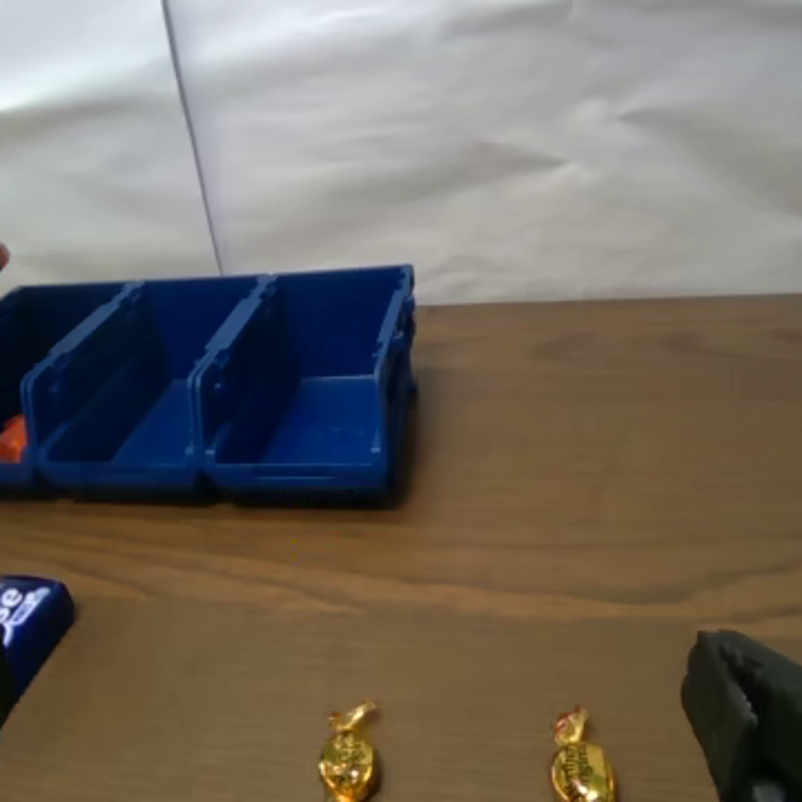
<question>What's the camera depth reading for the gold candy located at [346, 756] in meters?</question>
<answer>0.261 meters</answer>
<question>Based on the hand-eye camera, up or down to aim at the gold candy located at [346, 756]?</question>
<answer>Down</answer>
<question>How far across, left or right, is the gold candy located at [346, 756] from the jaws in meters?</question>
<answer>0.005 meters left</answer>
